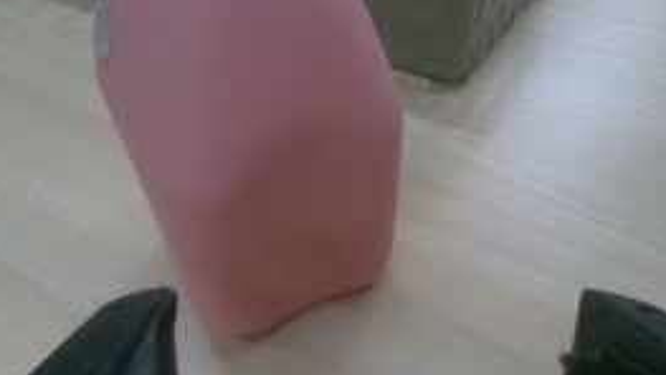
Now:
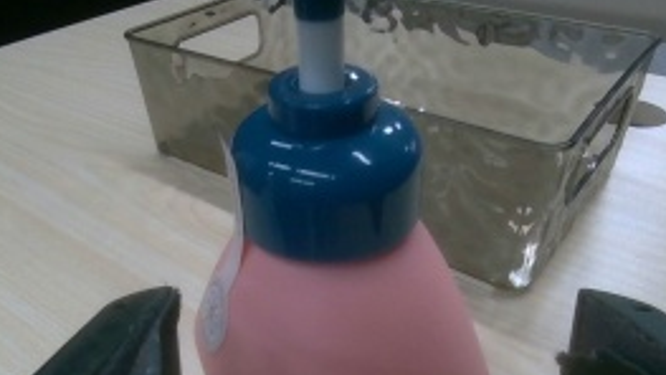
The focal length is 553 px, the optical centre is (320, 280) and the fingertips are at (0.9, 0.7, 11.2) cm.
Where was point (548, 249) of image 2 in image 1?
[484, 35]
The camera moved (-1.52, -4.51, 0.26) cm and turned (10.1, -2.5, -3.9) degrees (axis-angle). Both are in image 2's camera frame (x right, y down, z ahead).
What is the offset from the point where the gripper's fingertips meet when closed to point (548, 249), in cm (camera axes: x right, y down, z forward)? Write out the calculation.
Same point in image 1: (484, 35)
Lens distortion: small
Without the rotation = (484, 35) rotated by (-10.1, 2.5, 3.9) degrees = (513, 153)
Parallax in y = 153 − 249 = -96 px
Pixels from centre = 153 − 280 = -127 px
Depth = (focal length × move down − pixels from centre × move ahead) ÷ parallax = (553 × (-4.51) − (-127) × 0.26) ÷ (-96) = (-2494.03 − (-33.02)) ÷ (-96) = -2461.01 ÷ (-96) = 25.6 cm
Right of the camera = (x − centre x) × depth ÷ focal length = (548 − 320) × 25.6 ÷ 553 = 10.6 cm
Down from the camera = (y − centre y) × depth ÷ focal length = (249 − 280) × 25.6 ÷ 553 = -1.4 cm
Offset = (right, down, depth) − fingertips = (10.6, -1.4, 25.6) − (0.9, 0.7, 11.2) = (9.7, -2.1, 14.4) cm
Between the fingers? no
